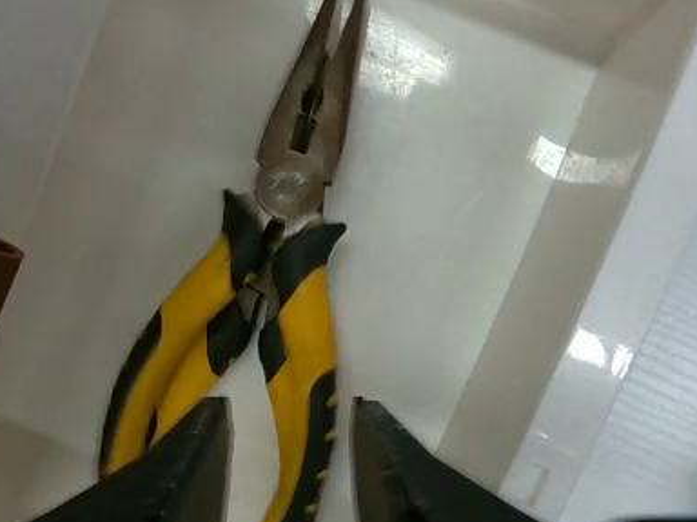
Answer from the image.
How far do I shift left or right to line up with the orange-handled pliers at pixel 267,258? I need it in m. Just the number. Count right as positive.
-0.006
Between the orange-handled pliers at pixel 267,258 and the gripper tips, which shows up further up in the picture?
the orange-handled pliers at pixel 267,258
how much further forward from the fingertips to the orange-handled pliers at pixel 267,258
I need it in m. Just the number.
0.060
